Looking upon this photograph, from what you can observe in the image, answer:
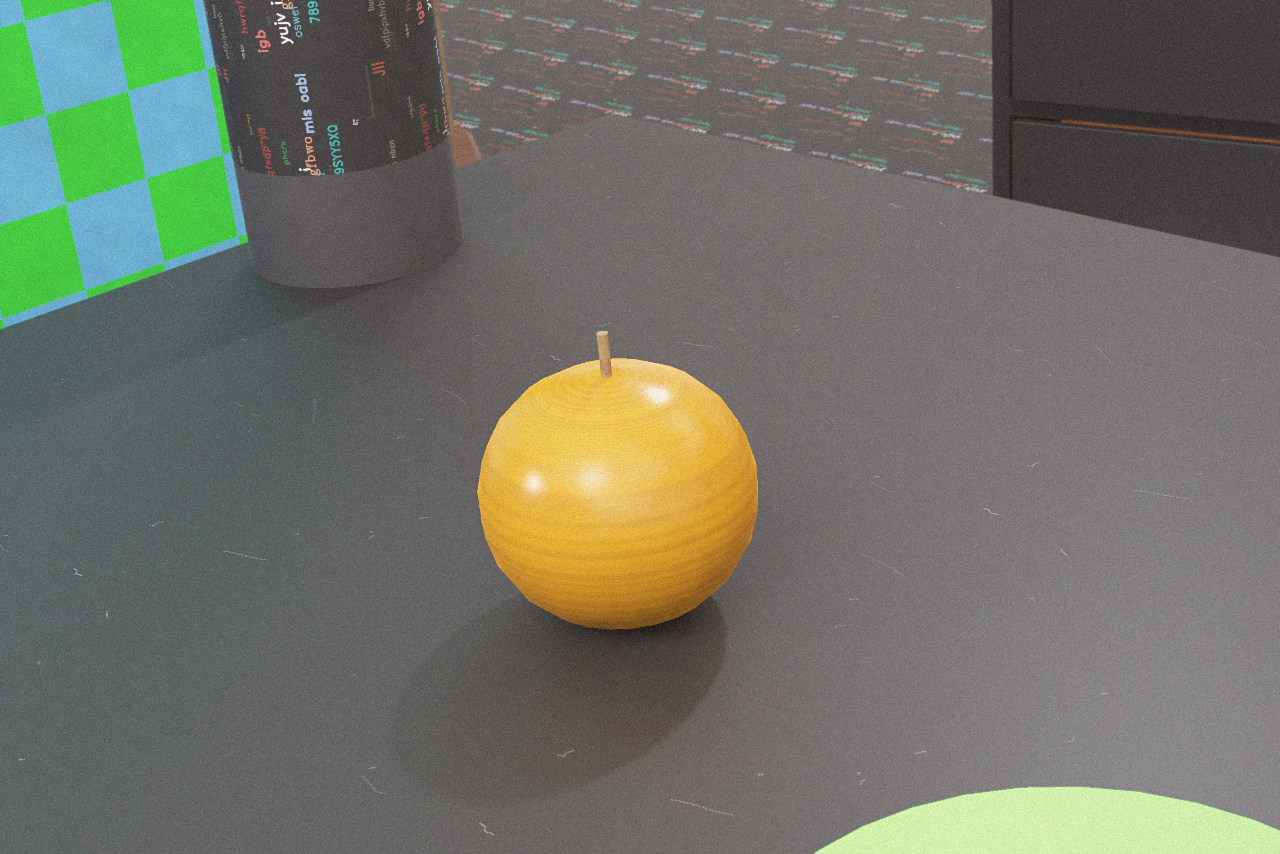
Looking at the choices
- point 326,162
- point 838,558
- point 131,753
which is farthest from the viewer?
point 326,162

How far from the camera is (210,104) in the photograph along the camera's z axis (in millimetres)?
1020

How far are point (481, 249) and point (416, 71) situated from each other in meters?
0.069

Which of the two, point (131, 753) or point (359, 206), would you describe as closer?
point (131, 753)

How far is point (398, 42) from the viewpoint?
24.61 inches

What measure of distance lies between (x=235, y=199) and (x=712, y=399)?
0.679 m

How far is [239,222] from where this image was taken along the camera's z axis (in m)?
1.051

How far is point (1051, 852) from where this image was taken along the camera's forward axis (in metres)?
0.313

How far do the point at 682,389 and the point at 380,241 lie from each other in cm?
25.3

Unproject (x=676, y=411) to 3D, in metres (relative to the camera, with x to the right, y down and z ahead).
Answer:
(0.008, -0.003, 0.410)

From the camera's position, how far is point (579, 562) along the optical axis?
1.325 feet

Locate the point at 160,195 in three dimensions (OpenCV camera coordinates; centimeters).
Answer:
(-25.5, -12.3, 101.3)

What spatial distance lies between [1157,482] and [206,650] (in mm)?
235

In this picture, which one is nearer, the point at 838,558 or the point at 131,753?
the point at 131,753

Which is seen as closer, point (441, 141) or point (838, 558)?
point (838, 558)

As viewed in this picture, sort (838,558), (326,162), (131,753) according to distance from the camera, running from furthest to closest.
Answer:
1. (326,162)
2. (838,558)
3. (131,753)

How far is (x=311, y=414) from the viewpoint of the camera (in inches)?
21.87

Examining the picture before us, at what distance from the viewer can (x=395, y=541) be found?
18.92 inches

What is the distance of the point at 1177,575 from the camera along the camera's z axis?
0.434m

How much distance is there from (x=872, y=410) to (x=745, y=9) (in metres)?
3.837

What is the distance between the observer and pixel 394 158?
0.636 metres

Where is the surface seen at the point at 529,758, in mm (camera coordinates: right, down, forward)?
(-23, 68, 391)

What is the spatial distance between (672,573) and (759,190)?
0.321 meters
